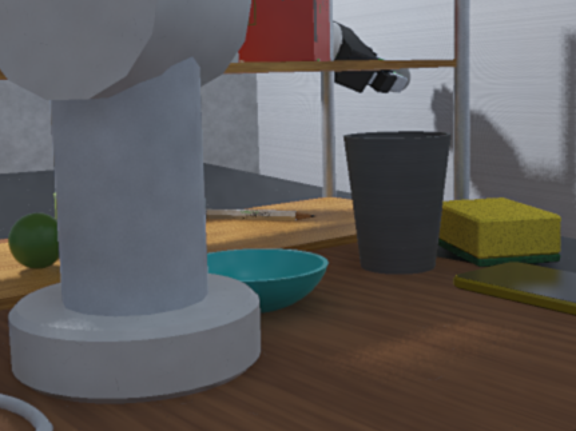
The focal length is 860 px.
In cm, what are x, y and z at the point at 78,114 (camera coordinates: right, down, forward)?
(-9.9, -4.8, 40.3)

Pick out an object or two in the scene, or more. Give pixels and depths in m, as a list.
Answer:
- cup (397,198): 0.623 m
- pencil (257,215): 0.845 m
- box (286,12): 0.726 m

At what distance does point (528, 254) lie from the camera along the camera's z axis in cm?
66.2

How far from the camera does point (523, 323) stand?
0.509 meters

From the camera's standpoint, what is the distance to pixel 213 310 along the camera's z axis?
42.2cm

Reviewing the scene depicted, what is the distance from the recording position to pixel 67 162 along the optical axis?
41.2 cm

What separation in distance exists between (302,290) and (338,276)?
0.108 m

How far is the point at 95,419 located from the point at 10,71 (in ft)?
0.536

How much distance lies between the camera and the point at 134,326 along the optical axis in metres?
0.398

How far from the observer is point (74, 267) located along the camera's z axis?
421 mm

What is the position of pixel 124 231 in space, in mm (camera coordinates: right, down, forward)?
(-78, 8, 409)

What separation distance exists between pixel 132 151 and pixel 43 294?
11.0 cm

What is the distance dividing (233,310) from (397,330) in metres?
0.122

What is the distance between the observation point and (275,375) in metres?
0.430

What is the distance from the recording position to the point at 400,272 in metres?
0.639
